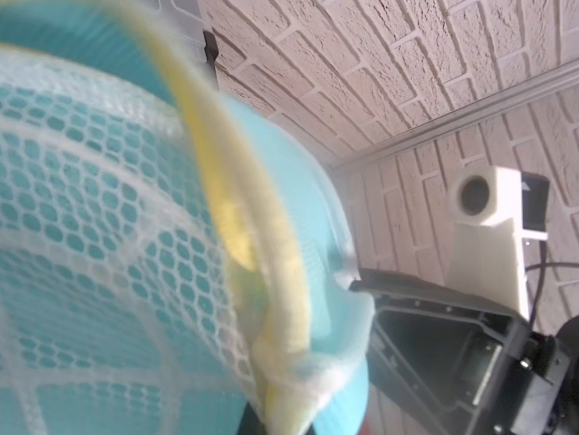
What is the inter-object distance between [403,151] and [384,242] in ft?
0.691

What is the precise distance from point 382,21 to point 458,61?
7.39 inches

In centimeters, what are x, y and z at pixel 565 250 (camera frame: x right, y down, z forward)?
(49.2, 5.5, 64.1)

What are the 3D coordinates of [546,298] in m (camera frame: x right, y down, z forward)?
(0.458, 0.134, 0.641)

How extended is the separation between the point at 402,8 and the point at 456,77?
0.219 m

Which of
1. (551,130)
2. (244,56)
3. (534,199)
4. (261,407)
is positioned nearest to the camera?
(261,407)

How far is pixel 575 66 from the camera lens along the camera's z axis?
0.664m

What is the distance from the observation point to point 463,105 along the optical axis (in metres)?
0.762

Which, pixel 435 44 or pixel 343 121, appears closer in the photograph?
pixel 435 44

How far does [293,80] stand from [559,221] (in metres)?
0.542

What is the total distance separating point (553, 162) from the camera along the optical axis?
676 mm

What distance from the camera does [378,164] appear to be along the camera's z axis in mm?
871

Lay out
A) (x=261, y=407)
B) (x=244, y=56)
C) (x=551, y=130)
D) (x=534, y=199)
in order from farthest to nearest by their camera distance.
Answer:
(x=551, y=130)
(x=244, y=56)
(x=534, y=199)
(x=261, y=407)

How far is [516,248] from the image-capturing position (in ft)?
0.630

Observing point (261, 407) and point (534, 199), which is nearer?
point (261, 407)

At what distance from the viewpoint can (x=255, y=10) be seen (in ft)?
1.642

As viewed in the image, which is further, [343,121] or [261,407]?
[343,121]

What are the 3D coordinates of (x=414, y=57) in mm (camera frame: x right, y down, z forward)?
(219, -263, 618)

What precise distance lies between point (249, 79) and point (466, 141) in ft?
1.604

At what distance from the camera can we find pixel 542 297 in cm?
64.5

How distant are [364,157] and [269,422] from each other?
2.803ft

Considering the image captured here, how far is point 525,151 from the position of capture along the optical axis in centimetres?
70.5

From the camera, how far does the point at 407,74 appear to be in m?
0.652
